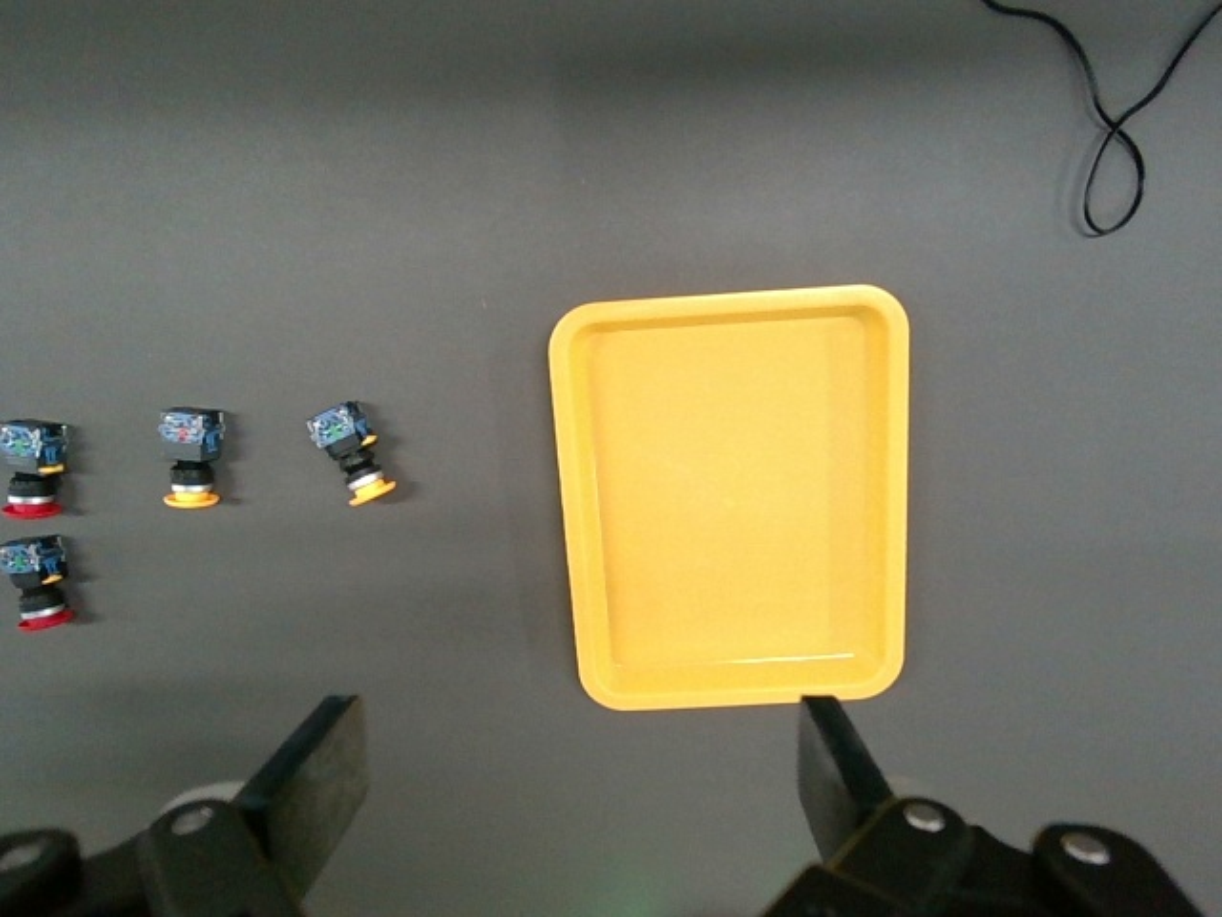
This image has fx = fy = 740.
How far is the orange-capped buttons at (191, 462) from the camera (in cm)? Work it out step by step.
Actual span ≈ 8.3 cm
Edge pixels: (191, 407), (191, 509)
Span in pixels = 509 - 407 = 102 px
Distance = focal length * actual span / span in pixels = 740 * 8.3 / 102 = 60.2 cm
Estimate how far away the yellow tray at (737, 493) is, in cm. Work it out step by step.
Actual span ≈ 33.4 cm
Edge pixels: (725, 295), (750, 705)
Span in pixels = sqrt((750 - 725)^2 + (705 - 295)^2) = 411 px
Distance = focal length * actual span / span in pixels = 740 * 33.4 / 411 = 60.1 cm
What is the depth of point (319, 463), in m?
0.613
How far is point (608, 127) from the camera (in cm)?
54.4
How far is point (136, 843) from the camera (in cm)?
10.2
